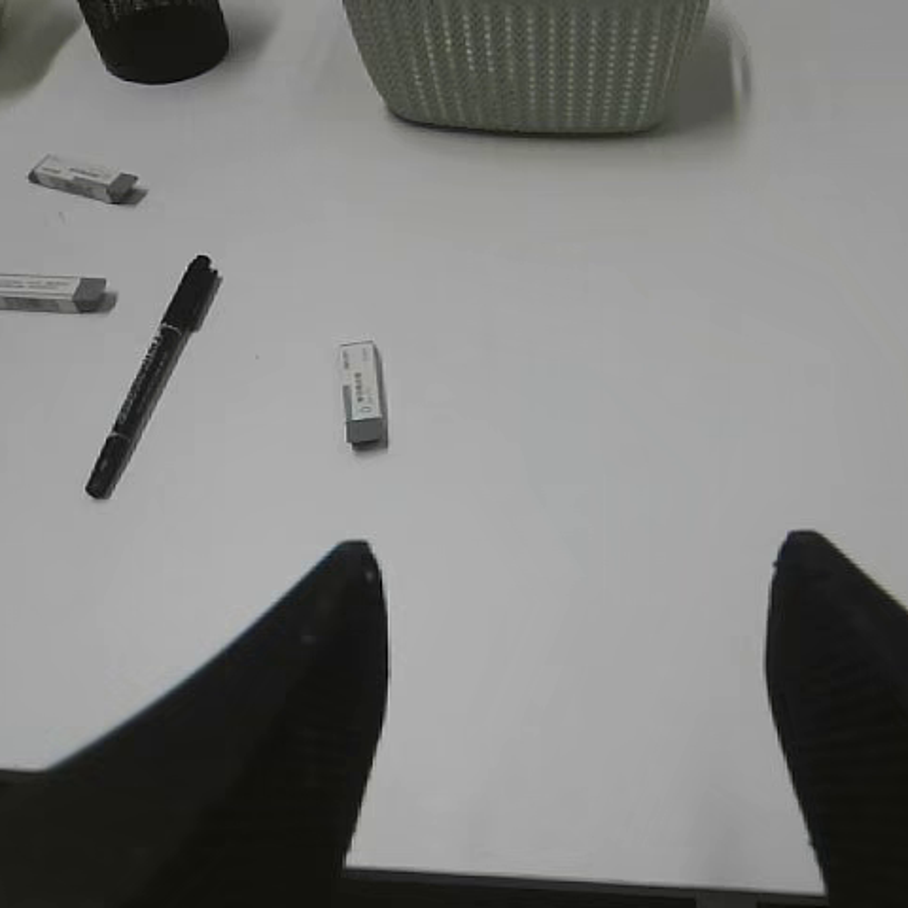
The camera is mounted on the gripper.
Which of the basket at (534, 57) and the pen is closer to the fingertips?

pen

